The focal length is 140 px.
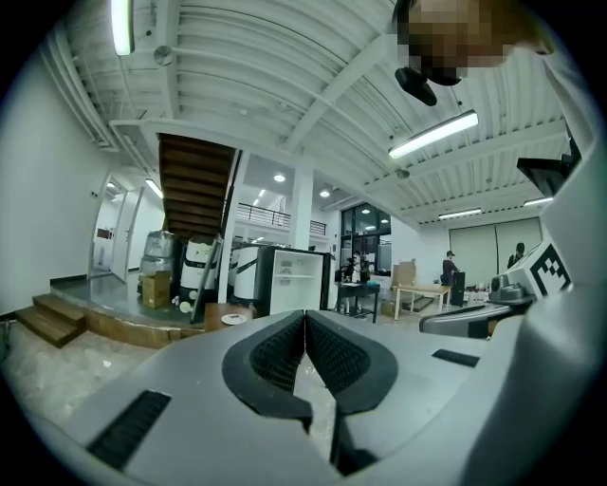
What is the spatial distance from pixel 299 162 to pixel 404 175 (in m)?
2.266

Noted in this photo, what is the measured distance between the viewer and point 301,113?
1.947 m

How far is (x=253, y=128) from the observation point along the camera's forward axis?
2248mm

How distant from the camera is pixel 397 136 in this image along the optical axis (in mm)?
2092

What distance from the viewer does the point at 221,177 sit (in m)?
3.140

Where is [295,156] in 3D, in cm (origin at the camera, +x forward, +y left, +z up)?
(280.7, 20.2, 185.3)

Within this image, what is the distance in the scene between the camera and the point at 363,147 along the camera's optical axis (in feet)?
8.447

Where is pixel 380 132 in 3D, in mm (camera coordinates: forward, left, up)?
(2116, -1426, 2066)

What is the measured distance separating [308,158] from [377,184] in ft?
6.763

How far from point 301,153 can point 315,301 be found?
2.949 m

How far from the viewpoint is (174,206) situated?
10.370 feet

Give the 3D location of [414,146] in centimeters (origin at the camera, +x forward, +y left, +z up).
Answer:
(181.5, -187.8, 163.3)

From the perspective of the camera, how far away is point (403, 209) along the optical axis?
492.2cm

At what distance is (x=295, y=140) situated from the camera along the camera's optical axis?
2336mm

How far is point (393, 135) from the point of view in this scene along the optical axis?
2108 millimetres
